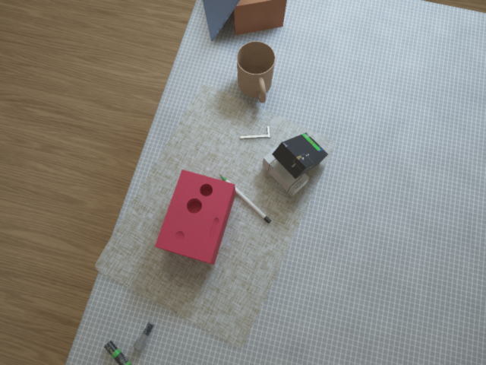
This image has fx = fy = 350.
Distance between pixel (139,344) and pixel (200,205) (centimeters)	24.3
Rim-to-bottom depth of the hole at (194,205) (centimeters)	1.9
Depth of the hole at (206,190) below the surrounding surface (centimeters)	2.1
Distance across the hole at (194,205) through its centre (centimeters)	2.5
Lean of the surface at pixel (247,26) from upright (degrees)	0
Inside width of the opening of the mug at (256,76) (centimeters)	6.8
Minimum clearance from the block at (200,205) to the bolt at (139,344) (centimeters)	11.7
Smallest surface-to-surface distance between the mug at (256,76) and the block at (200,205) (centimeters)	17.5
